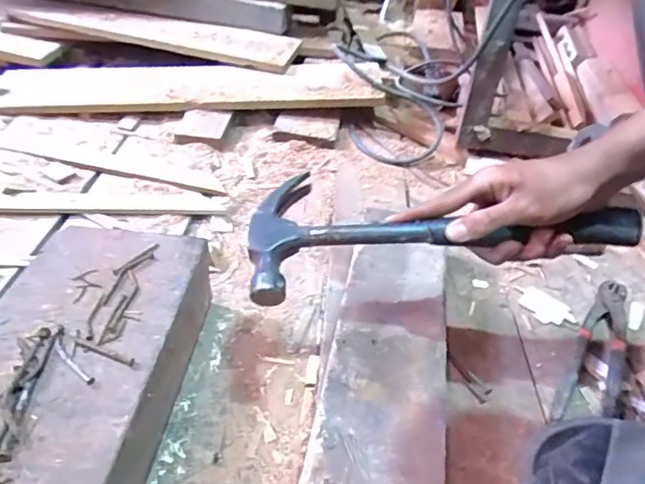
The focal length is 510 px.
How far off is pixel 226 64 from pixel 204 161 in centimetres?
24.2

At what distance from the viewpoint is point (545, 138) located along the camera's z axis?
814 mm

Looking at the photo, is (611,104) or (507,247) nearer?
(507,247)

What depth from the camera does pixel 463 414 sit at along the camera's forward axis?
1.520 feet

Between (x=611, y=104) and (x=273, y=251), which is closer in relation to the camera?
(x=273, y=251)

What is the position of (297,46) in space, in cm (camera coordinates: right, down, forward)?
(-4.7, -36.9, 96.8)

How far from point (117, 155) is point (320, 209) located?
0.32 meters

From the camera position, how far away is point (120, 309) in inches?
16.45

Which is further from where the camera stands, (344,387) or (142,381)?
(344,387)

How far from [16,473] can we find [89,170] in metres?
0.51

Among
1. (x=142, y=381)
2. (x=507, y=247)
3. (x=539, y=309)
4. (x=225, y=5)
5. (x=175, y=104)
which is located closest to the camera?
(x=142, y=381)

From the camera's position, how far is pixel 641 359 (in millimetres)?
552

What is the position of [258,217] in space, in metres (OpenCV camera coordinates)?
(-0.054, -0.021, 0.432)

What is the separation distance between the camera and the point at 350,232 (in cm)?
42.6

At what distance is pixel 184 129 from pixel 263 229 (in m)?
0.45

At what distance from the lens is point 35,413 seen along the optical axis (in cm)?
34.3

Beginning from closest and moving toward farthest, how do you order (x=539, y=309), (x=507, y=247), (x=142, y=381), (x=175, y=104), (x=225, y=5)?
(x=142, y=381) → (x=507, y=247) → (x=539, y=309) → (x=175, y=104) → (x=225, y=5)

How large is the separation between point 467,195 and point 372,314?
0.14m

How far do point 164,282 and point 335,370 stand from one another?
167 mm

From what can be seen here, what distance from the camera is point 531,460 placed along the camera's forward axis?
0.42 m

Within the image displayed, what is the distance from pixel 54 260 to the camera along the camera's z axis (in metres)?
0.46

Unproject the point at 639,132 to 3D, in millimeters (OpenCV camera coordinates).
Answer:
(234, -81, 380)

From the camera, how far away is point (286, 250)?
41.9cm
